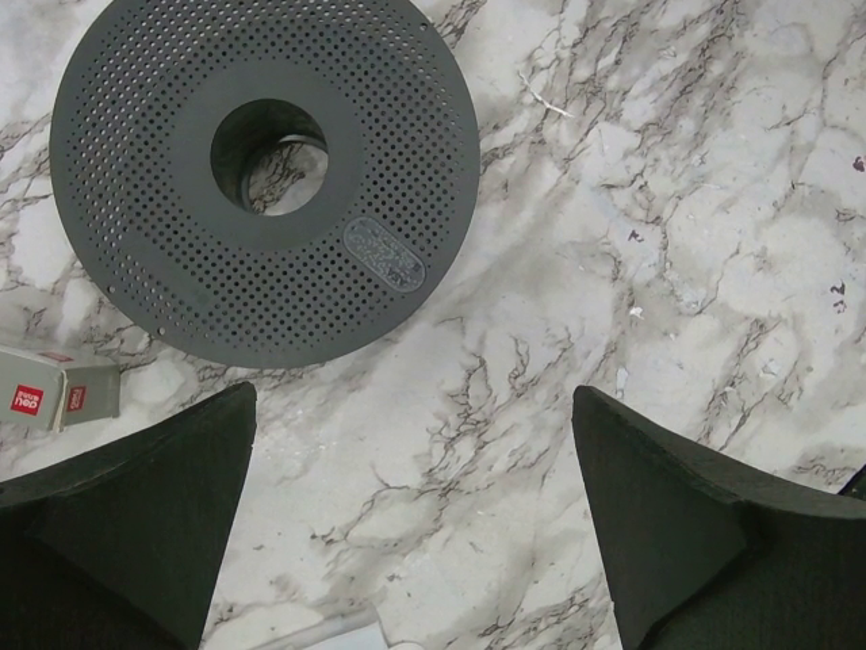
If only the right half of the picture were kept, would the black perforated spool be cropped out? Yes.
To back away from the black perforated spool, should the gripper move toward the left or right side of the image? Right.
